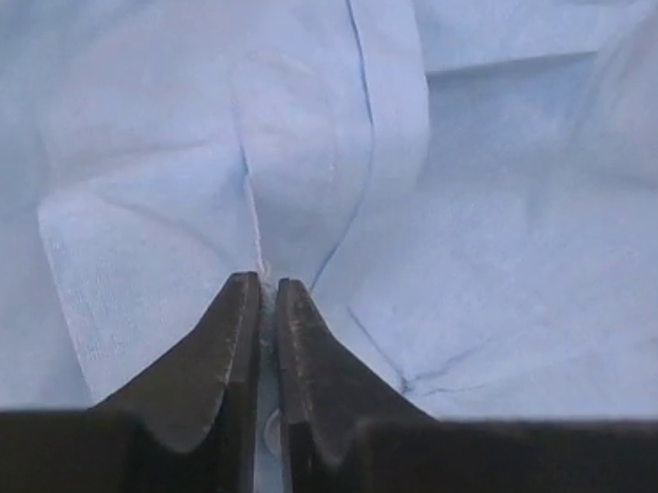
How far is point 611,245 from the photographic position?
1.031 ft

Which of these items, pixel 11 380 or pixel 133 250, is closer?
pixel 133 250

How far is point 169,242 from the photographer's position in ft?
0.704

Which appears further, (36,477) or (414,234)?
(414,234)

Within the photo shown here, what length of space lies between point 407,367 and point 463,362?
25 millimetres

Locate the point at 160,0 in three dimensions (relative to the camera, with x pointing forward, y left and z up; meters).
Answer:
(0.283, 0.071, 0.103)

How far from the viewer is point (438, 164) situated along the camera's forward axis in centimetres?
29.6

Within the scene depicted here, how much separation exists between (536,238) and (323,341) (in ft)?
0.748

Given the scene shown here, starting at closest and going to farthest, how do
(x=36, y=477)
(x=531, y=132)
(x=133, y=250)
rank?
(x=36, y=477) < (x=133, y=250) < (x=531, y=132)

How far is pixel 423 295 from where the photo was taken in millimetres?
303

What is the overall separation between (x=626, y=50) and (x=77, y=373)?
0.261 metres

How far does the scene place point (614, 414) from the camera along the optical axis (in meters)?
0.320

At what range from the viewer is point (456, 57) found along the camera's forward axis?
25.1 cm

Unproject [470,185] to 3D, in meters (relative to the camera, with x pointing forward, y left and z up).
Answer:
(0.301, -0.060, 0.026)

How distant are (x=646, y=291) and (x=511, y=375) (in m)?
0.072

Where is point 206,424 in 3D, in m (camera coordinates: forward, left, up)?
(0.074, 0.013, -0.019)

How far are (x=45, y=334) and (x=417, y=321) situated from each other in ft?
0.535

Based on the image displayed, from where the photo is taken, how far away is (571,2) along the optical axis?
0.823 ft

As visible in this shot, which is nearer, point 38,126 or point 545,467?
point 545,467

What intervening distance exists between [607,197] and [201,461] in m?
0.276

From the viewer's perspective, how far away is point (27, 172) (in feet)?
0.963

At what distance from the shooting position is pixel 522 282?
31.3cm

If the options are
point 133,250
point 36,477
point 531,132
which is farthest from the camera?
point 531,132
